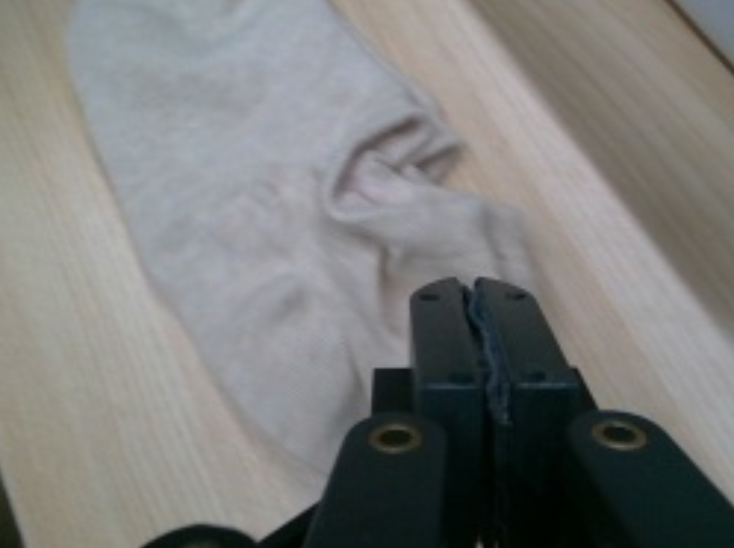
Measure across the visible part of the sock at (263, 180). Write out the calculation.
Physical size ≈ 8.9 cm
Edges: (145, 267), (402, 79)
Size in the image = √((402 − 145)² + (267 − 79)²) = 318 px
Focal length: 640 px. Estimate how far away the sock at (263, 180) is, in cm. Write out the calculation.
Depth = focal length × physical size ÷ size in the image = 640 × 8.9 ÷ 318 = 17.9 cm
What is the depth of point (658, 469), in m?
0.061
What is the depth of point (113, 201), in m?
0.186
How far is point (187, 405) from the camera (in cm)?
16.6
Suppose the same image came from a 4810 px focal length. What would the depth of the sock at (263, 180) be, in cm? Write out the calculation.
Depth = focal length × physical size ÷ size in the image = 4810 × 8.9 ÷ 318 = 134.6 cm
